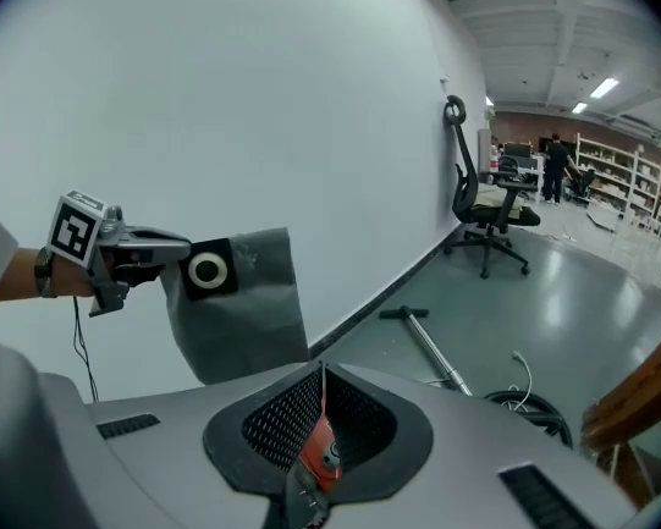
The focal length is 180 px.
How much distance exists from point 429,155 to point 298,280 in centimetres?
104.8

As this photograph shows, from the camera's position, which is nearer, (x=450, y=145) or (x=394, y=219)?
(x=394, y=219)

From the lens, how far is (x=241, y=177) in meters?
0.44

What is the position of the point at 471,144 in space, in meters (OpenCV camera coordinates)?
(1.374, -1.179, 1.378)

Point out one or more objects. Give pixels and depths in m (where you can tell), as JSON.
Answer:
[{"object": "dust bag", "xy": [243, 318]}, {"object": "collar", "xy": [209, 271], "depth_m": 0.254}]

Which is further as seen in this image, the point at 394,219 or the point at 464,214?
the point at 464,214

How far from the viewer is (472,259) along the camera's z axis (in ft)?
4.05

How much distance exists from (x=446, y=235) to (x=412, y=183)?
0.78 metres

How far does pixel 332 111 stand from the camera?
0.53 m

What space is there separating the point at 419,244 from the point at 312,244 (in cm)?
83.7

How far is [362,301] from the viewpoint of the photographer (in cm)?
94.3

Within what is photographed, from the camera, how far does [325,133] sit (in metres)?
0.54

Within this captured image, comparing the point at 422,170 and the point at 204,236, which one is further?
the point at 422,170

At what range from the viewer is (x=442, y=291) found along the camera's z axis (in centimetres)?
104.4

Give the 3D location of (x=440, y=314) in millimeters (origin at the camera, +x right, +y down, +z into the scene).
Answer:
(603, 270, 905)

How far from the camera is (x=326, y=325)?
2.723 feet

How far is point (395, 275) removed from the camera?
3.517 ft

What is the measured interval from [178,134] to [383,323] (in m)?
1.09
